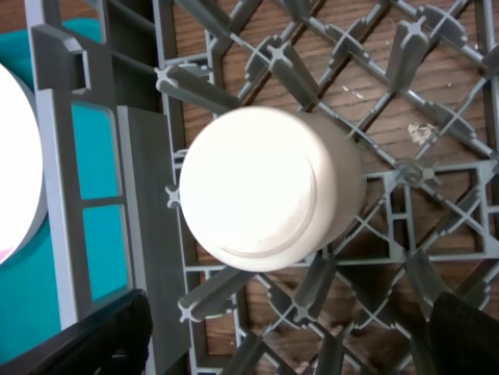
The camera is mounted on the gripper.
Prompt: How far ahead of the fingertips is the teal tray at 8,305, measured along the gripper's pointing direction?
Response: 144 mm

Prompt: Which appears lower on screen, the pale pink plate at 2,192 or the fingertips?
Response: the fingertips

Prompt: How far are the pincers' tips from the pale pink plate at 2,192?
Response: 299 mm

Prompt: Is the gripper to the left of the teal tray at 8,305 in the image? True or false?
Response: false

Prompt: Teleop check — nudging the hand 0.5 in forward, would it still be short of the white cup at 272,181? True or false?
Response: true

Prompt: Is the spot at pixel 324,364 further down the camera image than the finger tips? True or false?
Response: true

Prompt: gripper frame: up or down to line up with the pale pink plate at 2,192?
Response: down

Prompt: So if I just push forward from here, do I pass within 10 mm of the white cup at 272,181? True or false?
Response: false

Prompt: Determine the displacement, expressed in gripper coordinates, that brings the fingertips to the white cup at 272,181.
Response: 5 mm to the left, 27 mm up and 28 mm forward

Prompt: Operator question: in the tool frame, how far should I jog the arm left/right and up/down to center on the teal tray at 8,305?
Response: 241 mm to the left and 141 mm down

